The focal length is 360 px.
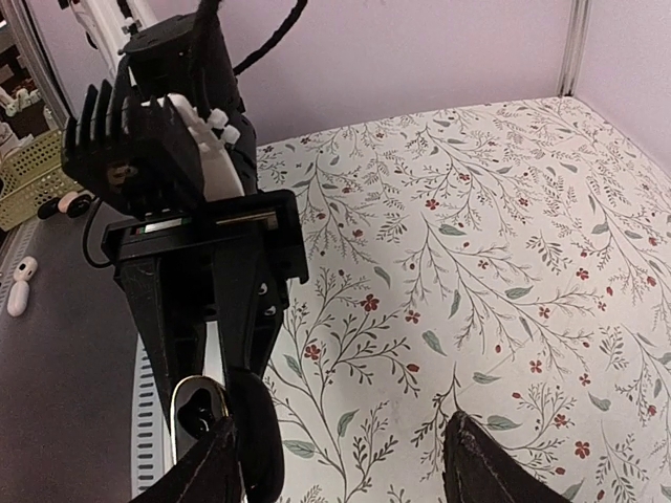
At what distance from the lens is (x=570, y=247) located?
1.209ft

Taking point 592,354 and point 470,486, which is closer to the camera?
point 470,486

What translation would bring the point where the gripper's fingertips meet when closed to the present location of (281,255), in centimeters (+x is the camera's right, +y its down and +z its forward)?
(-2.8, -5.0, 7.9)

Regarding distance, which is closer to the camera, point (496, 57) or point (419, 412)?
point (419, 412)

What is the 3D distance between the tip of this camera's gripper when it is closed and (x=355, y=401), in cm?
21.9

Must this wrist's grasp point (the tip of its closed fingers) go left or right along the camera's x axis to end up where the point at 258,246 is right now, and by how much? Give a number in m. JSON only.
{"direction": "left", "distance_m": 0.034}

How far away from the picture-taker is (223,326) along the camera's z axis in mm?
133

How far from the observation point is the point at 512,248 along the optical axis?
38.0 centimetres

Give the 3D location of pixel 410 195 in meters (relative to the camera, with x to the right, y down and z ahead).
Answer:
(0.096, -0.071, 0.458)

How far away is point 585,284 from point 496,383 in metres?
0.16

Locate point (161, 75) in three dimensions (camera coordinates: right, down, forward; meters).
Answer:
(-0.091, -0.090, 0.156)

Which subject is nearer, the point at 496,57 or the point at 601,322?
the point at 601,322

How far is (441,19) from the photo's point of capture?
53.0cm

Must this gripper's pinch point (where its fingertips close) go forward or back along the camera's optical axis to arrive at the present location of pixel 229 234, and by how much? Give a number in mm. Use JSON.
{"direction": "forward", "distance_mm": 55}

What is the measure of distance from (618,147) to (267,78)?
2.090ft

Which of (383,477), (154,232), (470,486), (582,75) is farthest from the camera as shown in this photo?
(582,75)

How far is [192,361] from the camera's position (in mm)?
149

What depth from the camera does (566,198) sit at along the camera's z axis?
42.1 centimetres

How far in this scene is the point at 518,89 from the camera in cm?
65.9

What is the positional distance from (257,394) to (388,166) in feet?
1.43

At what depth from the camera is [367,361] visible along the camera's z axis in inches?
12.61

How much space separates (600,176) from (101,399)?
73.6 centimetres

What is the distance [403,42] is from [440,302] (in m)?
0.47

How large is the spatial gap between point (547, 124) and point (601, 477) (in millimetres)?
565

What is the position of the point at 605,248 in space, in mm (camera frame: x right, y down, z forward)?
(333, -1, 358)

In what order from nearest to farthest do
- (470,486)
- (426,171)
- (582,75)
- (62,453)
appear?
(470,486)
(62,453)
(426,171)
(582,75)

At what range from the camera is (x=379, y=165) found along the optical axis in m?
0.51
